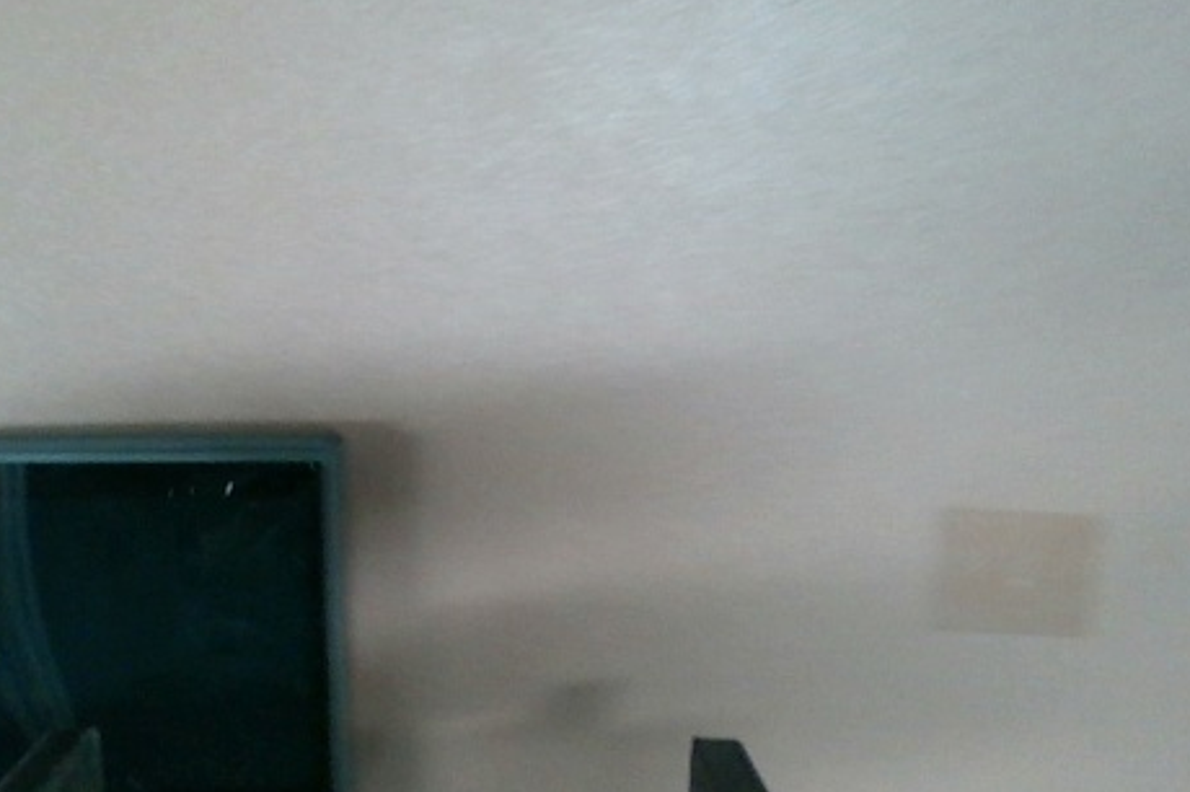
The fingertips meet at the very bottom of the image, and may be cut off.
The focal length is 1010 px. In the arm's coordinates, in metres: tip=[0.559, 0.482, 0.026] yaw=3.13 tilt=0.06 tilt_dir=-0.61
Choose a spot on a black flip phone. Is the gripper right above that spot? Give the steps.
Black flip phone: pixel (140, 650)
Going straight down, the gripper lands at: (421, 685)
Error right in the image ≈ -0.048 m
Error up in the image ≈ 0.013 m
Image right, in the arm's axes = (cos(yaw), sin(yaw)) = (cos(3.13), sin(3.13)) = (-1.000, 0.012)
Image up, in the arm's axes = (-sin(yaw), cos(yaw)) = (-0.012, -1.000)
Move = error right · image right + error up · image up = -0.048 · (-1.000, 0.012) + 0.013 · (-0.012, -1.000) = (0.048, -0.014) m
New position = tip + move = (0.559, 0.482) + (0.048, -0.014) = (0.607, 0.468) m
Distance to move = √(0.048² + (-0.014)²) = 0.050 m
Lined up (within 0.02 m)? 0.050 ≥ 0.02, so no
